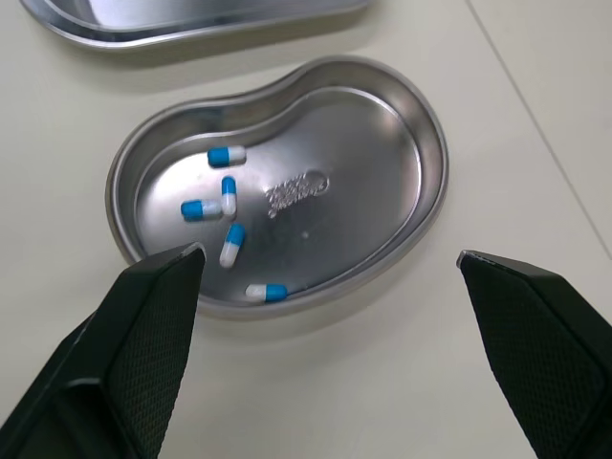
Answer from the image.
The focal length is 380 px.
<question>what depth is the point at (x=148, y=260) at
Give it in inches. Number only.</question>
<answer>3.2</answer>
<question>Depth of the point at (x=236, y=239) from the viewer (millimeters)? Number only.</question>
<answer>184</answer>
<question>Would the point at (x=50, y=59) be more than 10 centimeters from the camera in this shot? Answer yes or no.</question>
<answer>Yes.</answer>
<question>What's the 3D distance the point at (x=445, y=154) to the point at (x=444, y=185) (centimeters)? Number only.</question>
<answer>1.8</answer>
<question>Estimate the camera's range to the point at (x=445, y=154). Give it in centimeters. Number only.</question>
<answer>19.8</answer>
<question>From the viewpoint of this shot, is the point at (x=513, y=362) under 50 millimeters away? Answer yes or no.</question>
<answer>No.</answer>
